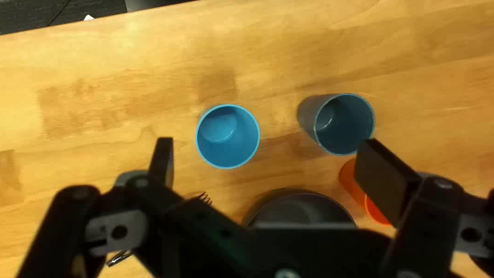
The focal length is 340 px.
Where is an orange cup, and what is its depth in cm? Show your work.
Location: (345, 181)
Opposite edges: (344, 165), (374, 220)
Size in the image = sqrt((374 - 344)**2 + (220 - 165)**2) = 63 px
True size ~ 9.0 cm
Depth = focal length * true size / size in the image = 340 * 9.0 / 63 = 48.6 cm
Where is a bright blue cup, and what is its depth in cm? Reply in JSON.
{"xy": [228, 130], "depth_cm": 48.5}
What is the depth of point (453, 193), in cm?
10.9
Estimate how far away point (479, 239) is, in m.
0.112
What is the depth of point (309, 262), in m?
0.081
